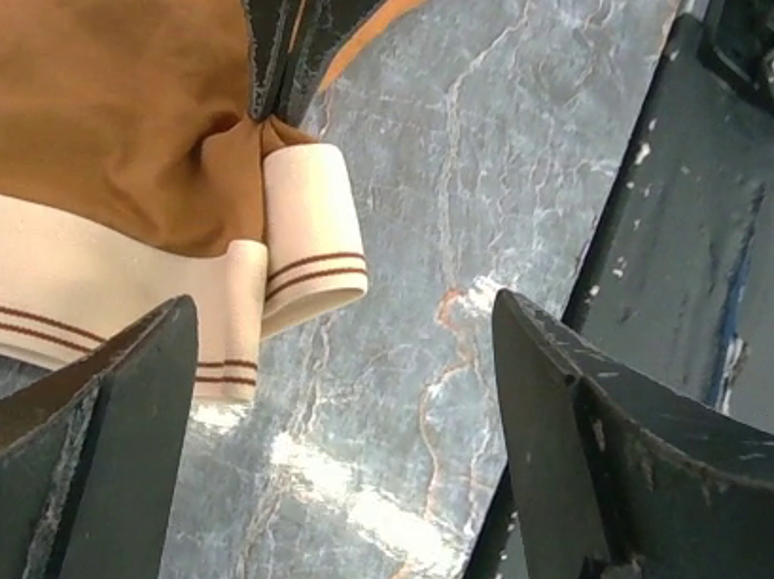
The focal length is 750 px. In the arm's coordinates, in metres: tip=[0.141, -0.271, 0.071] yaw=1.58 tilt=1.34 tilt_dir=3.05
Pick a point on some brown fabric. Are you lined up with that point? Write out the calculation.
Brown fabric: at (21, 21)
Going straight down, the gripper lands at: (258, 383)
Gap right in the image: about -0.075 m
Gap up in the image: about 0.086 m
Image right, in the arm's axes = (cos(yaw), sin(yaw)) = (cos(1.58), sin(1.58)) = (-0.009, 1.000)
Image up, in the arm's axes = (-sin(yaw), cos(yaw)) = (-1.000, -0.009)
Move = gap right * image right + gap up * image up = -0.075 * (-0.009, 1.000) + 0.086 * (-1.000, -0.009) = (-0.085, -0.076) m
Goal = tip + move = (0.141, -0.271) + (-0.085, -0.076) = (0.056, -0.347) m
Length of the move = sqrt((-0.085)^2 + (-0.076)^2) = 0.114 m
Lined up (within 0.02 m)? 0.114 >= 0.02, so no
